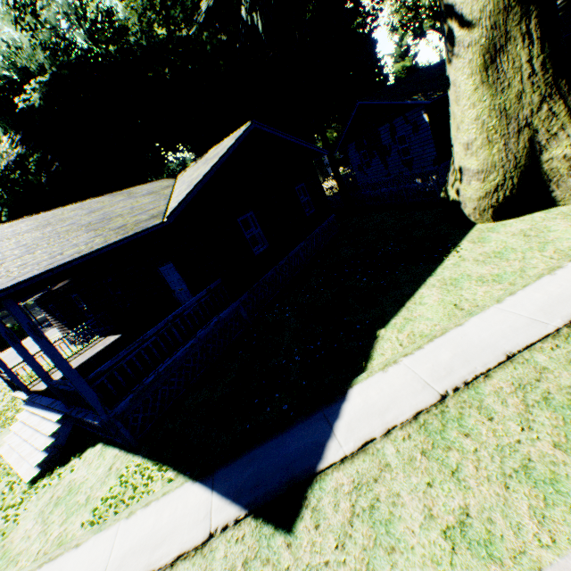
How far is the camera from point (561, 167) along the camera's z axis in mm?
7852

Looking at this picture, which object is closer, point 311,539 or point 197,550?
point 311,539

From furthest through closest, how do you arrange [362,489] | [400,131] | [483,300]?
[400,131] → [483,300] → [362,489]

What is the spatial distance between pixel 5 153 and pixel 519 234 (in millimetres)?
26925

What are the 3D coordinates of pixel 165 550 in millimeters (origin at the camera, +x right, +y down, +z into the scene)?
(-1762, 3884, 4191)

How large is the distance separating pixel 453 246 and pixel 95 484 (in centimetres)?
1142

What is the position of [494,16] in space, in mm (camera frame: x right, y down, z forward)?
(5488, -7055, 7488)

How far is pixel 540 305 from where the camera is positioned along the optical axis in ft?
17.1

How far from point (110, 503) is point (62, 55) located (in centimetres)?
2659

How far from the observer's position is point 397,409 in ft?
15.1

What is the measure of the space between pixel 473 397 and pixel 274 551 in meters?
3.41

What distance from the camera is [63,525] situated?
5656 mm

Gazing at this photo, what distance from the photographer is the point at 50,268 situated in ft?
18.9

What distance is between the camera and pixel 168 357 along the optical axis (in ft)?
27.9

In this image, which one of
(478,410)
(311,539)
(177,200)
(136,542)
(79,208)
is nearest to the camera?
(311,539)

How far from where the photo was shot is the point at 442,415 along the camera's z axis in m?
4.16

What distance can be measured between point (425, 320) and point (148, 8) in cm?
1844

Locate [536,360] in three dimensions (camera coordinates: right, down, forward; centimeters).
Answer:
(377, 113, 428)

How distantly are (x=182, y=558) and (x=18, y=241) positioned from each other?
27.5 feet

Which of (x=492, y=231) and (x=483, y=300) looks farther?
(x=492, y=231)

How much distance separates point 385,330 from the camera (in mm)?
6723

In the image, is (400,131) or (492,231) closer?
(492,231)

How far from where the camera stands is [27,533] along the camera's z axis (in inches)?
233
